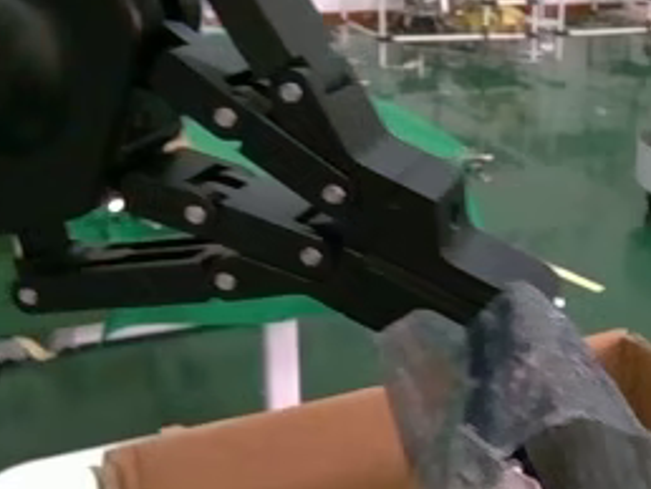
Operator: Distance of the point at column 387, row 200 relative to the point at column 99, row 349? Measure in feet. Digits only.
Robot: 7.9
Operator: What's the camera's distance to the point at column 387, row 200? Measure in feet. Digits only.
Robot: 0.7
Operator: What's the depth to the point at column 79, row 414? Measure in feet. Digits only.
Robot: 7.3
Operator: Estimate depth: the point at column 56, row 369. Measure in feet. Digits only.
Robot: 8.0
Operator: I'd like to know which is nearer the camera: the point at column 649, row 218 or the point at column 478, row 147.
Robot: point at column 649, row 218
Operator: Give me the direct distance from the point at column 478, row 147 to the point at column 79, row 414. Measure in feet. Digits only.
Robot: 7.5
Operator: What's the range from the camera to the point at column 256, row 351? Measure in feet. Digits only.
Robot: 8.2
